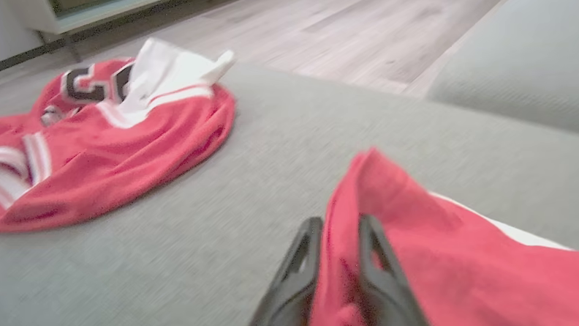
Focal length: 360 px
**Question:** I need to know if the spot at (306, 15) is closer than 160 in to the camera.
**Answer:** Yes.

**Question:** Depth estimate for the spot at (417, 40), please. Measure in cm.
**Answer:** About 156.6 cm.

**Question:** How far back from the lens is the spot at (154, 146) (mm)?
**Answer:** About 332 mm.

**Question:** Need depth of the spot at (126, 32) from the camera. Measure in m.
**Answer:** About 2.235 m.

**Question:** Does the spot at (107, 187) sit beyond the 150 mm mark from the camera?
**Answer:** Yes.

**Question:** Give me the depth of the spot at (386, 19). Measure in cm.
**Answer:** About 184.2 cm.

